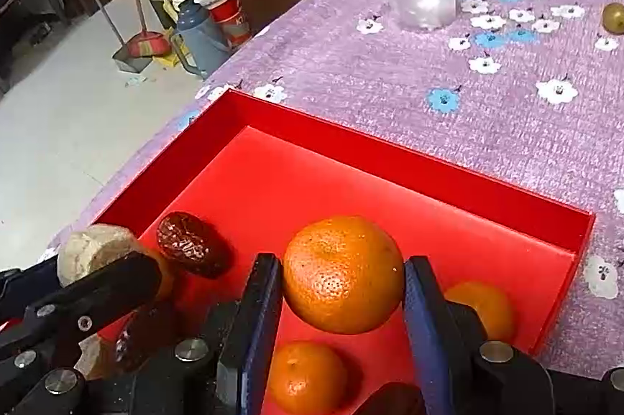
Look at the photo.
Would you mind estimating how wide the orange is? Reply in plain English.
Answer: About 31 mm across.
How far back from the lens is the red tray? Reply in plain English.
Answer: Somewhere near 196 mm.
